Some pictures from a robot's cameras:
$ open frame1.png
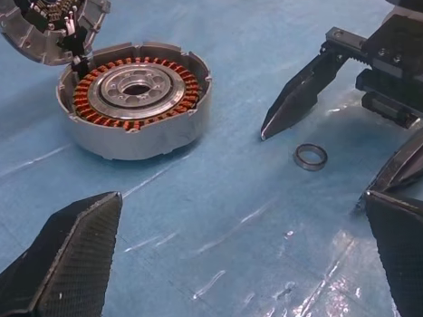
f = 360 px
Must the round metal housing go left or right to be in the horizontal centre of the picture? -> right
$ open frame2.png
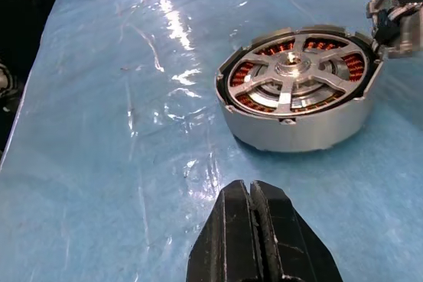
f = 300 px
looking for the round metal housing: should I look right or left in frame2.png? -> right
